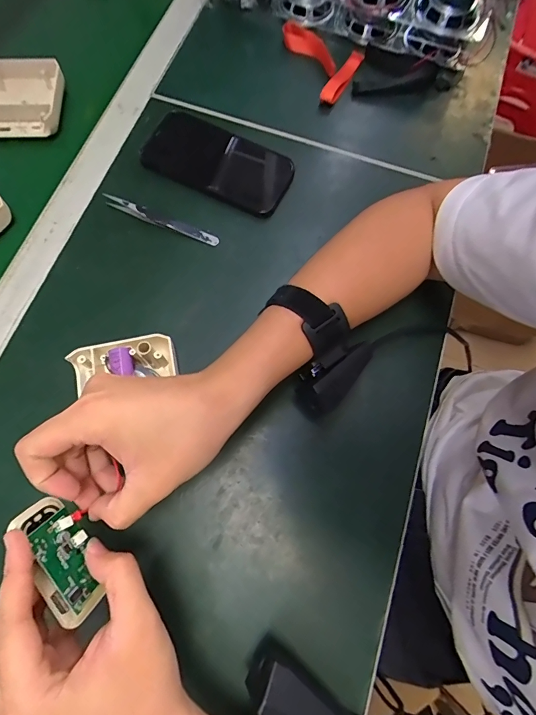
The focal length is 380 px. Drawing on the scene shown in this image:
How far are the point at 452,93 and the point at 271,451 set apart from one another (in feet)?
1.60

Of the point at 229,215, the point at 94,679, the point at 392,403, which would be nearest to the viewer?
the point at 94,679

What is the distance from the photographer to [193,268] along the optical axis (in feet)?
1.35

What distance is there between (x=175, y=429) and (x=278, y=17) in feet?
1.81

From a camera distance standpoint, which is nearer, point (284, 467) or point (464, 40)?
point (284, 467)

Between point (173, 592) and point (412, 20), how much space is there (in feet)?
2.19

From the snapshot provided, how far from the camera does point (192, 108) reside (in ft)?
1.47

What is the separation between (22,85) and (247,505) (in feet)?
1.78

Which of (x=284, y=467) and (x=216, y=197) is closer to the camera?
(x=284, y=467)

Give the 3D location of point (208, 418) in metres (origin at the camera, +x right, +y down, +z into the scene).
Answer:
(-0.038, 0.039, 0.243)

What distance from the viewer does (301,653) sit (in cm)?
29.7

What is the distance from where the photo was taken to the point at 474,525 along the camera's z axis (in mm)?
338

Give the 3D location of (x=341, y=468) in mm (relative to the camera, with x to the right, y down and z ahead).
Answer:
(67, 102, 349)

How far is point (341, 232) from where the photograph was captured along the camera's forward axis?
1.276 feet

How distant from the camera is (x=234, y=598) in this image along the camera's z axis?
1.006 feet

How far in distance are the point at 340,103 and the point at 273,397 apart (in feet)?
1.20

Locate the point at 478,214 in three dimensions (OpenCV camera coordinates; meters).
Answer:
(0.154, -0.104, 0.278)

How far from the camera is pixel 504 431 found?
1.130 feet

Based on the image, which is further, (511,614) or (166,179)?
(166,179)

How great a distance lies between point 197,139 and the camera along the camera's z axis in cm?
42.6

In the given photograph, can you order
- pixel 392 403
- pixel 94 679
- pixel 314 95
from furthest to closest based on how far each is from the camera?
pixel 314 95 > pixel 392 403 > pixel 94 679

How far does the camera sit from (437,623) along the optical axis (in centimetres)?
40.0

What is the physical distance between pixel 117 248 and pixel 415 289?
1.007 ft
